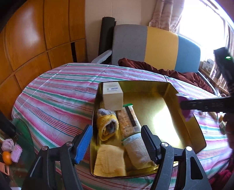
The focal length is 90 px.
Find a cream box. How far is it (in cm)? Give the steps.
Position in the image: (112, 99)
Edges: (102, 96), (123, 96)
Span in the image = 123 - 102 = 21 px
Physical span ≈ 5.1 cm
Depth = focal length · physical span / span in the image = 90 · 5.1 / 21 = 21.9 cm
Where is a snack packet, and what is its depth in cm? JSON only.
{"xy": [128, 121], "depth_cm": 21.2}
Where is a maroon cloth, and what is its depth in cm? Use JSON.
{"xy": [175, 72], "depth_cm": 45.6}
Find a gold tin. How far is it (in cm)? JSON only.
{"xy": [146, 86], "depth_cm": 31.6}
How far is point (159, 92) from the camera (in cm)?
33.2
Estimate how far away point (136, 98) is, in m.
0.31
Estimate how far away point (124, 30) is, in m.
0.77
